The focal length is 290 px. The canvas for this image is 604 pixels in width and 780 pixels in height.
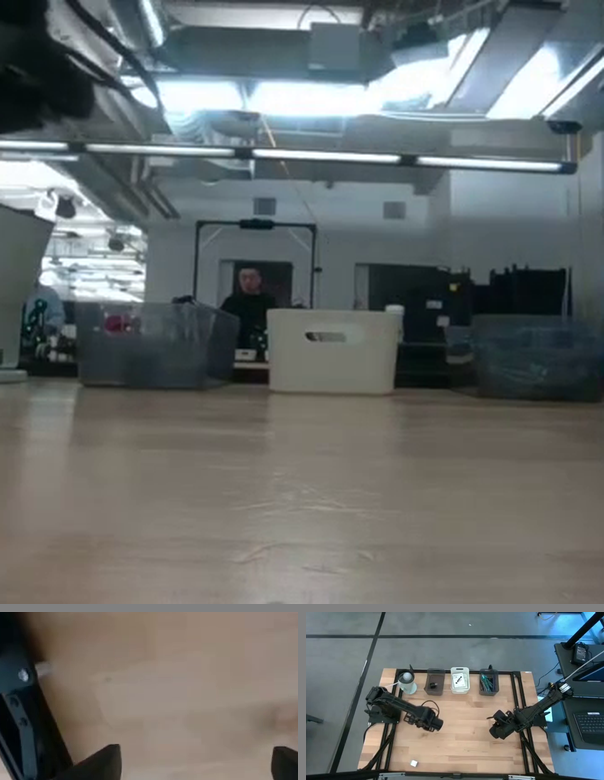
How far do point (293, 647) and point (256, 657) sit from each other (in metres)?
0.023

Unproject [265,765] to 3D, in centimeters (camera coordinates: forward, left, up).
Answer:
(21.8, -9.0, -5.4)

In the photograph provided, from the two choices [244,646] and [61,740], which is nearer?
[244,646]

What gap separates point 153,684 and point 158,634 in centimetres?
4.0

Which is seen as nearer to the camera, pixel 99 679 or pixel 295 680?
pixel 295 680

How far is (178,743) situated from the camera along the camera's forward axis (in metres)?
0.241

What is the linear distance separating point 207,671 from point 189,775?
96 mm

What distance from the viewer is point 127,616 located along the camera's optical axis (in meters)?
0.215

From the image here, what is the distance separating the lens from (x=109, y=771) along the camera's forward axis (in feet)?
0.302

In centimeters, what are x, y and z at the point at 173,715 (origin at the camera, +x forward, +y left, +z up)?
(23.3, -1.9, -1.6)

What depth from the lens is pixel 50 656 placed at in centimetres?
25.4

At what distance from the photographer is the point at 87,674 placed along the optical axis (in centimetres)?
24.8

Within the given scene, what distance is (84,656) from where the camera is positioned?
0.793 feet

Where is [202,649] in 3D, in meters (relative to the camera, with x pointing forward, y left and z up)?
(0.204, -0.038, 0.032)

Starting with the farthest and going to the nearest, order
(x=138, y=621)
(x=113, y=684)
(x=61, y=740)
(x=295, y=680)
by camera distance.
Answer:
1. (x=61, y=740)
2. (x=113, y=684)
3. (x=138, y=621)
4. (x=295, y=680)

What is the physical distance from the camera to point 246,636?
0.189 meters

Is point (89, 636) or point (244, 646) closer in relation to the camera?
point (244, 646)

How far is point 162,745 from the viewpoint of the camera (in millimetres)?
248

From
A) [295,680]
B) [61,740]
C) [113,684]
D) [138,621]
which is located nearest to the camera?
[295,680]

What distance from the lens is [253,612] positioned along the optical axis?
183mm

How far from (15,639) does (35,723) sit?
7.4cm

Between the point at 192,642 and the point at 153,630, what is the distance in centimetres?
2.9
